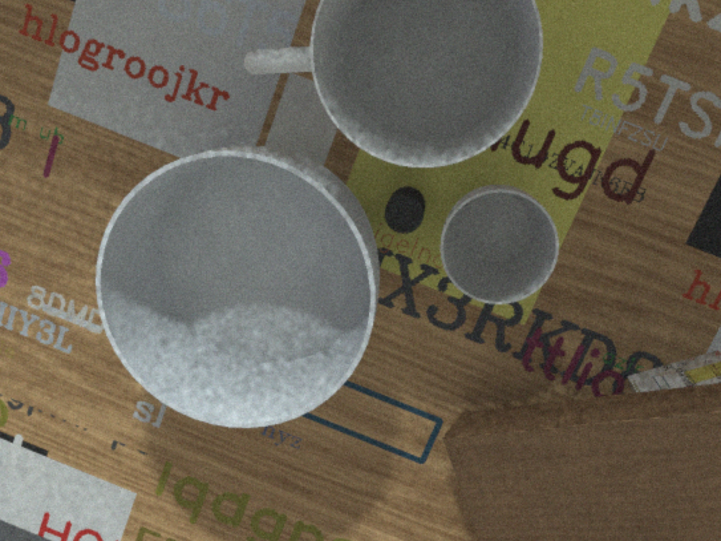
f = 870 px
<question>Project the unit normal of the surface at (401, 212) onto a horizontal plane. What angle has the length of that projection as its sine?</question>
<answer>Around 0 deg.</answer>
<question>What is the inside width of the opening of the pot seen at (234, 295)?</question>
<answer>Around 0.13 m.</answer>
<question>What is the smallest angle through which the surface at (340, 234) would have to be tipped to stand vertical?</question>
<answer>Around 90 deg.</answer>
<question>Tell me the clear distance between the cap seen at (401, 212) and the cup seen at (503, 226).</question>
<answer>Around 0.01 m.</answer>
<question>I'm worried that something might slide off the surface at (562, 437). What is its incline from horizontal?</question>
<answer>Around 23 deg.</answer>
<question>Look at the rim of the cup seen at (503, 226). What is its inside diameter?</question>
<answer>Around 0.05 m.</answer>
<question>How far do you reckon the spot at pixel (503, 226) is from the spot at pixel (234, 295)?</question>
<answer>Around 0.15 m.</answer>
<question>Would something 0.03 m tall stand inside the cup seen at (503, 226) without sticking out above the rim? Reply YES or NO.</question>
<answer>YES.</answer>
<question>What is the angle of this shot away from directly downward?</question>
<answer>Around 14 deg.</answer>
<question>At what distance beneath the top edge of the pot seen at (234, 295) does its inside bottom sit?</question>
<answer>Around 0.07 m.</answer>
